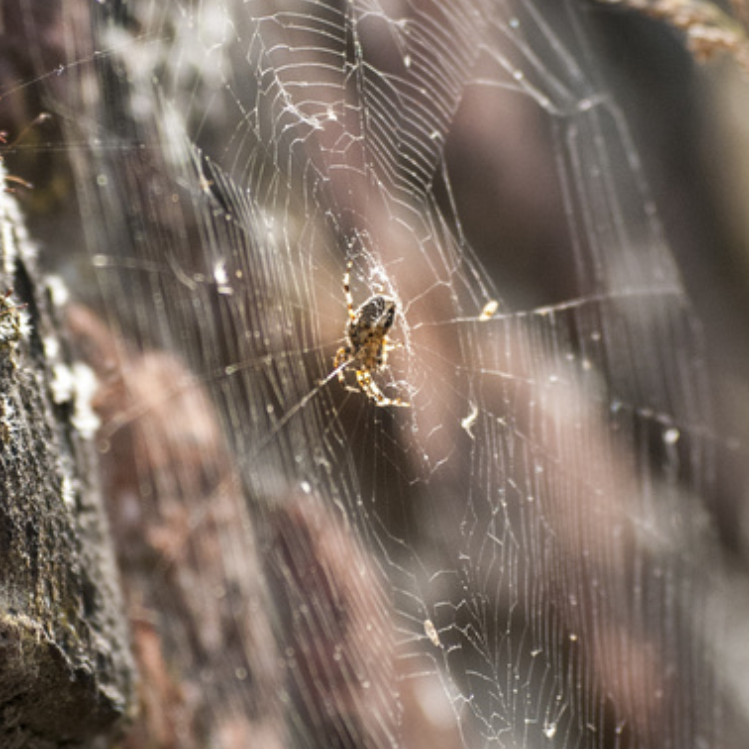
How long does the spider at (367, 345) measure from end to end, in cm? Leave out the unit.
=> 2
How far back from the lens is the spider at (367, 345), in cm? Leave out the unit.
=> 21
